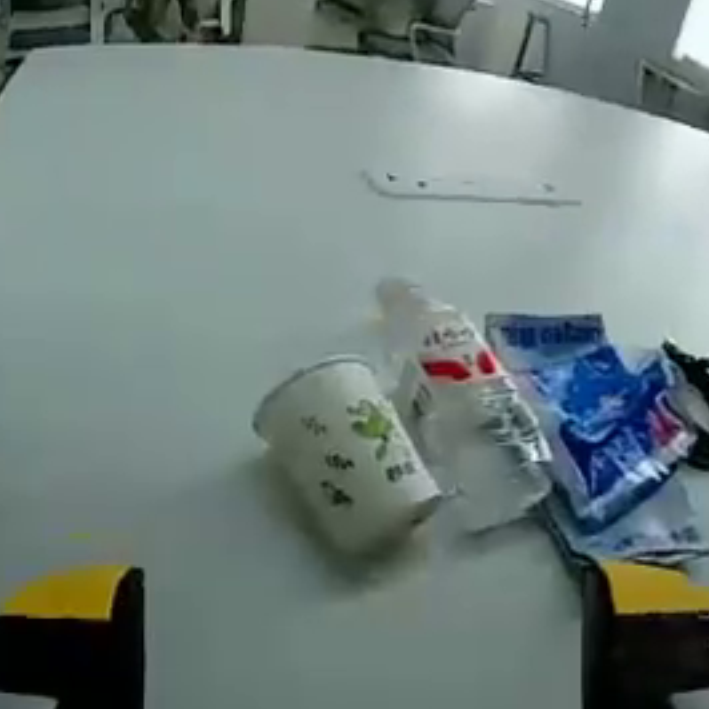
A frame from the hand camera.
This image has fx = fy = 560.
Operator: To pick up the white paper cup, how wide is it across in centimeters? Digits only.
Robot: 5.6
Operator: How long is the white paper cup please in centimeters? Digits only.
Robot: 8.9
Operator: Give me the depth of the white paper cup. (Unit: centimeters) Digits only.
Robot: 25.0
